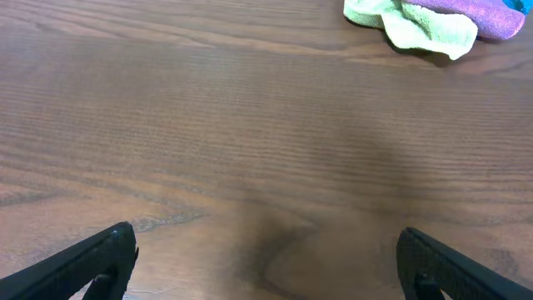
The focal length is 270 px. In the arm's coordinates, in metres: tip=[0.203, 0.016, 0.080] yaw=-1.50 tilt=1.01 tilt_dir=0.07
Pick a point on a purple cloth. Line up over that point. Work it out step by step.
Purple cloth: pixel (498, 20)
Where the gripper would land: (263, 282)
Offset right in the picture ≈ 0.230 m
Offset up in the picture ≈ 0.231 m
Picture right, in the arm's axes = (cos(yaw), sin(yaw)) = (cos(-1.50), sin(-1.50)) = (0.071, -0.997)
Picture up, in the arm's axes = (-sin(yaw), cos(yaw)) = (0.997, 0.071)
Move = offset right * picture right + offset up * picture up = 0.230 * (0.071, -0.997) + 0.231 * (0.997, 0.071) = (0.247, -0.213) m
New position = tip + move = (0.203, 0.016) + (0.247, -0.213) = (0.450, -0.197) m
Length of the move = sqrt(0.247^2 + (-0.213)^2) = 0.326 m
Already lined up (within 0.02 m)? 0.326 >= 0.02, so no
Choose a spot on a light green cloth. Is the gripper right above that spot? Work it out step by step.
Light green cloth: pixel (419, 28)
Where the gripper would land: (263, 282)
Offset right in the picture ≈ 0.158 m
Offset up in the picture ≈ 0.233 m
Picture right, in the arm's axes = (cos(yaw), sin(yaw)) = (cos(-1.50), sin(-1.50)) = (0.071, -0.997)
Picture up, in the arm's axes = (-sin(yaw), cos(yaw)) = (0.997, 0.071)
Move = offset right * picture right + offset up * picture up = 0.158 * (0.071, -0.997) + 0.233 * (0.997, 0.071) = (0.244, -0.141) m
New position = tip + move = (0.203, 0.016) + (0.244, -0.141) = (0.447, -0.125) m
Length of the move = sqrt(0.244^2 + (-0.141)^2) = 0.282 m
Lined up (within 0.02 m)? 0.282 >= 0.02, so no
